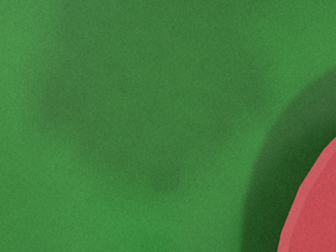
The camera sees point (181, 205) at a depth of 0.12 meters.
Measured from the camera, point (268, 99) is 0.13 meters away.
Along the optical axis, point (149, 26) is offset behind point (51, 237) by 0.02 meters.
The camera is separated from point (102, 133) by 0.12 meters.
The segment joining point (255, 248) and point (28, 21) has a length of 0.12 meters.
